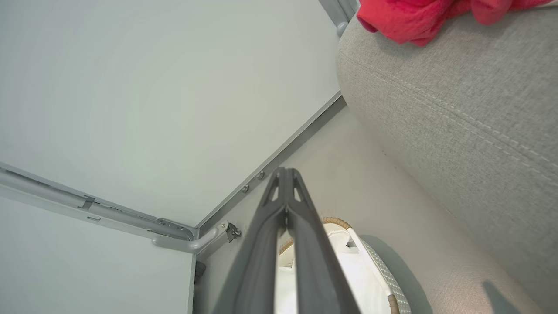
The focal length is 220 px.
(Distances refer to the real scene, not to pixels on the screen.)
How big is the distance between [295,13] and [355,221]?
21.60 inches

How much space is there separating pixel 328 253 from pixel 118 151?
79.7 centimetres

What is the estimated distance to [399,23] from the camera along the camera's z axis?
19.0 centimetres

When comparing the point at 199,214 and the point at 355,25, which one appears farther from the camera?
the point at 199,214

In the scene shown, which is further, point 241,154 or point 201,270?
point 201,270

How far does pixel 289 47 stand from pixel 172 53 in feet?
1.01

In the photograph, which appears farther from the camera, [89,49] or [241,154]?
[241,154]

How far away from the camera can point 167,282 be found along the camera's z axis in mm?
705

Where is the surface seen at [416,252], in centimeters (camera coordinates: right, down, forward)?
(26.9, 19.0, 41.0)

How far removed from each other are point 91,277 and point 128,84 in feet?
1.77

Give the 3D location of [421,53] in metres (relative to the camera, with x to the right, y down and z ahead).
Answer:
(0.140, -0.100, 0.204)

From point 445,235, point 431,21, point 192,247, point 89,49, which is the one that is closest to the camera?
point 431,21

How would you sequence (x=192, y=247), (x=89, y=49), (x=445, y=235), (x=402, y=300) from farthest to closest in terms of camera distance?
(x=192, y=247), (x=89, y=49), (x=445, y=235), (x=402, y=300)

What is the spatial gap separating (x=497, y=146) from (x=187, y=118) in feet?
2.20

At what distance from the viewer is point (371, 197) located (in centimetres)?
52.9

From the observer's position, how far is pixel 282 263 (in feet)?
1.54

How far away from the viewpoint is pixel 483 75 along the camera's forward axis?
6.06 inches

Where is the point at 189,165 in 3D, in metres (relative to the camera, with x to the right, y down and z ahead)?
(-0.314, 0.036, 0.753)

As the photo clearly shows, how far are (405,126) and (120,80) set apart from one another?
655 millimetres

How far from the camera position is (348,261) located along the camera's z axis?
1.473 feet

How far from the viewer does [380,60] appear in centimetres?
25.4

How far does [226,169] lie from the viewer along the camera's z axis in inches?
31.35

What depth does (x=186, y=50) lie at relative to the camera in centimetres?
54.1
